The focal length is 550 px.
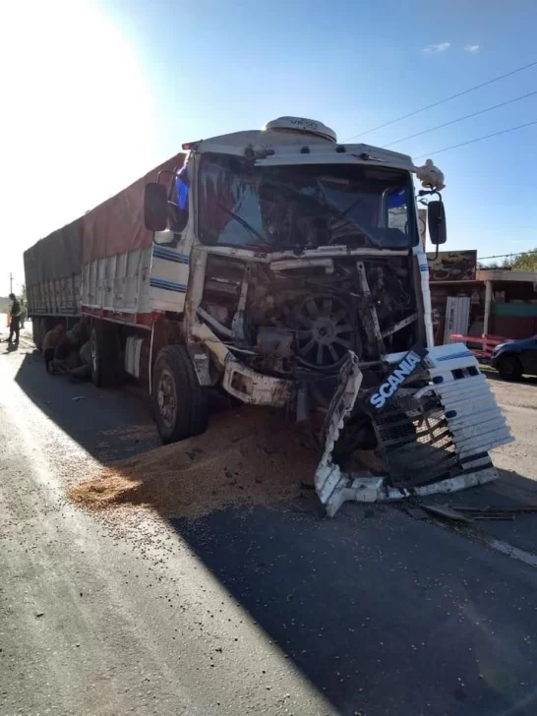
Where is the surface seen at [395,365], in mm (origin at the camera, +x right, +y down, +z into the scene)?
(1136, 66, 4926)

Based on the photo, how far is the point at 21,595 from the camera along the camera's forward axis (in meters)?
3.15

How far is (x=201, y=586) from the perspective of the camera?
3.23 metres

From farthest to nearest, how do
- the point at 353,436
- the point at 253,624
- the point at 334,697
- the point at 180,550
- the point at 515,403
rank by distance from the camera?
the point at 515,403 → the point at 353,436 → the point at 180,550 → the point at 253,624 → the point at 334,697

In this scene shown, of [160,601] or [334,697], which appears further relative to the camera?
[160,601]

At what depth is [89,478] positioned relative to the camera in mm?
5047

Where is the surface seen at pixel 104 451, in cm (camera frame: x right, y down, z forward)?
(-177, 102, 598)

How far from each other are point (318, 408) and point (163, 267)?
7.24 feet

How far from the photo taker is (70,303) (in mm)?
13711

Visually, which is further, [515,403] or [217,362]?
[515,403]

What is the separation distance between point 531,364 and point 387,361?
10.4 m

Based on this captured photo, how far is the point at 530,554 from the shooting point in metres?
3.67

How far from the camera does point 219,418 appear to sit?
6.05 metres

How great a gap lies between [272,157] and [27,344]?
2073cm

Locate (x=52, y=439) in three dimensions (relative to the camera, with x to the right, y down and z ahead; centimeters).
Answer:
(-257, 97, 658)

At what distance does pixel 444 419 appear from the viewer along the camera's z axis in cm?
466

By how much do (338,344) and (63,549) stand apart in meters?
3.07

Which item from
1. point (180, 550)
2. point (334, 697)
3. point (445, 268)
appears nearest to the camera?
point (334, 697)

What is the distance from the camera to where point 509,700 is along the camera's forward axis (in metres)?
2.32

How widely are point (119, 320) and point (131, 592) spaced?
644cm

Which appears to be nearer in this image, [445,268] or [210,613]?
[210,613]

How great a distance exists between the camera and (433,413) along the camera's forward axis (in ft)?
15.4

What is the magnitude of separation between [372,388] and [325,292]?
121 cm
